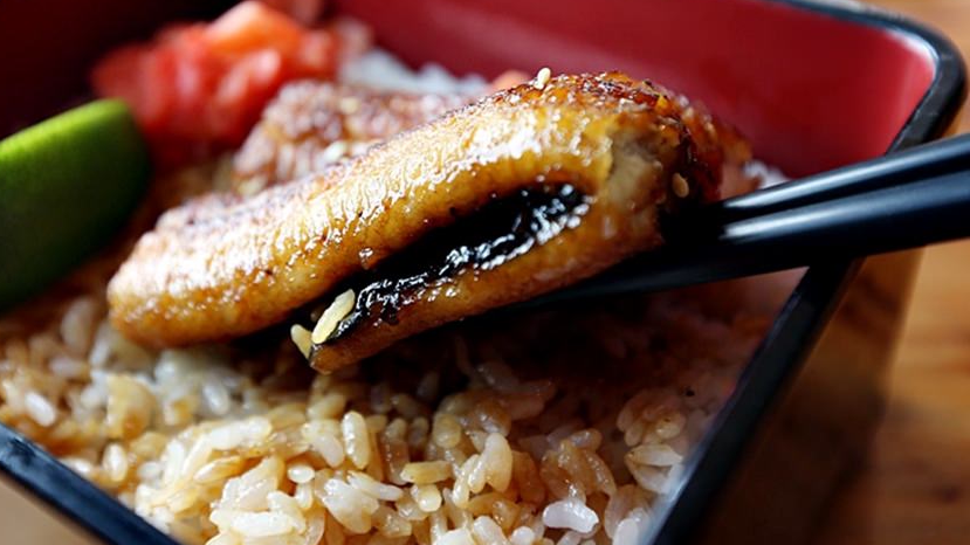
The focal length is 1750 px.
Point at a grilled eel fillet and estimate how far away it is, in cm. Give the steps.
Location: (427, 223)
Edge pixels: (114, 317), (717, 135)
Apparent size = √((717 − 114)² + (317 − 135)²) = 630 px
Real size ≈ 7.6 cm
Distance from the camera = focal length × real size / apparent size = 1750 × 7.6 / 630 = 21.1 cm
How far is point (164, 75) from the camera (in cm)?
31.3
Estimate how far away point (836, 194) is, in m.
0.20
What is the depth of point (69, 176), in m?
0.29
